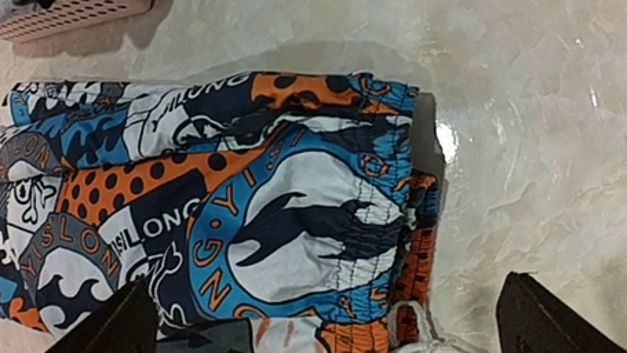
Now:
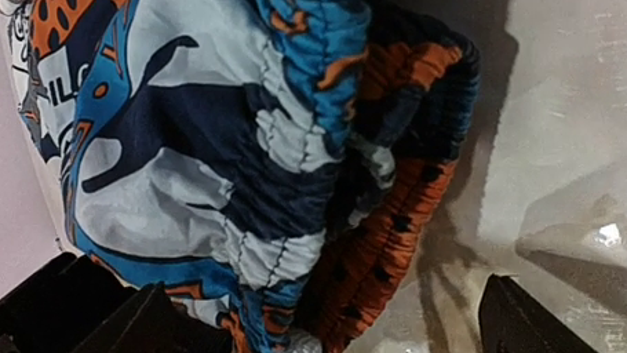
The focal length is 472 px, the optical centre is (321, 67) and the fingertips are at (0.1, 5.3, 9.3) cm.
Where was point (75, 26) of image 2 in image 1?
[150, 192]
